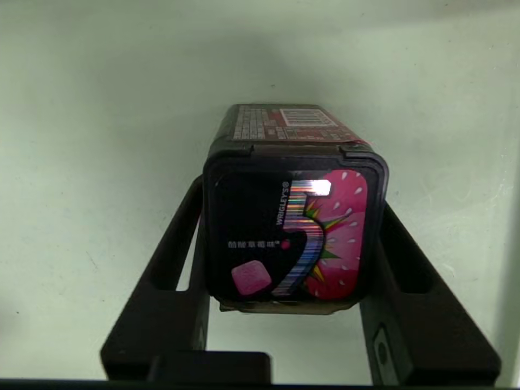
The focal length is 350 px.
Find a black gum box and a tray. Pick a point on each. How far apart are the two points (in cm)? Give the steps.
Black gum box: at (296, 174), depth ≈ 8.7 cm
Tray: at (67, 95), depth ≈ 16.5 cm
Difference across the image ≈ 10.6 cm
Depth difference = 16.5 - 8.7 = 7.8 cm
Straight-line distance = √(difference across the image² + depth difference²) = √(10.6² + 7.8²) = 13.2 cm
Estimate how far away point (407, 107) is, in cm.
14.2
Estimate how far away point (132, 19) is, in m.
0.147
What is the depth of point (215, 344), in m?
0.210
